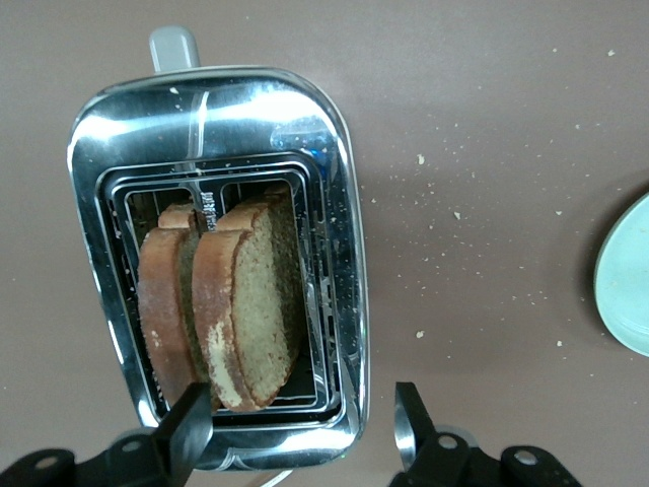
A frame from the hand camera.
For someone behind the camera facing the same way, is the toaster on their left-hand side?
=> yes
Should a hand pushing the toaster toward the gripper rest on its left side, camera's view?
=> yes
